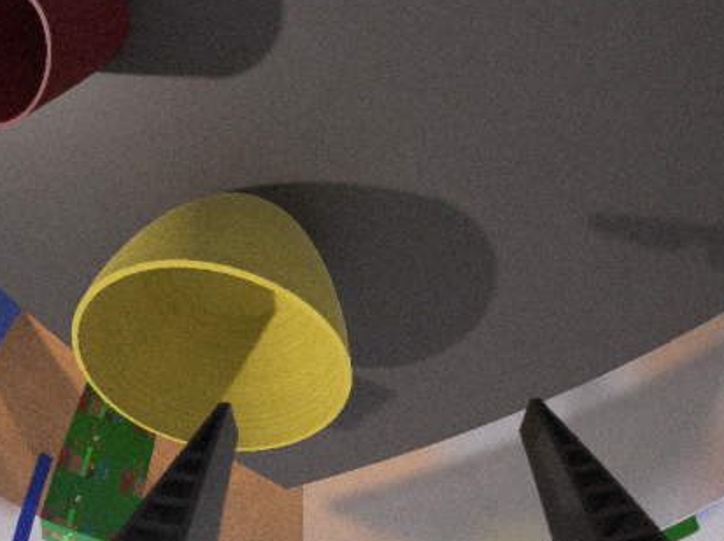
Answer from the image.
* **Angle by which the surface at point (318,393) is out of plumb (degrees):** 5
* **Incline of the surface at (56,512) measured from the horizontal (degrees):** 89
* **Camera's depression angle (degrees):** 53
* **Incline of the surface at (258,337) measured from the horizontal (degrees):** 71
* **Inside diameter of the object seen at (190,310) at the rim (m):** 0.20
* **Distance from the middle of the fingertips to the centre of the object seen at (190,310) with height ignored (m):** 0.16
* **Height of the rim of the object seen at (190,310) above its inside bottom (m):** 0.14
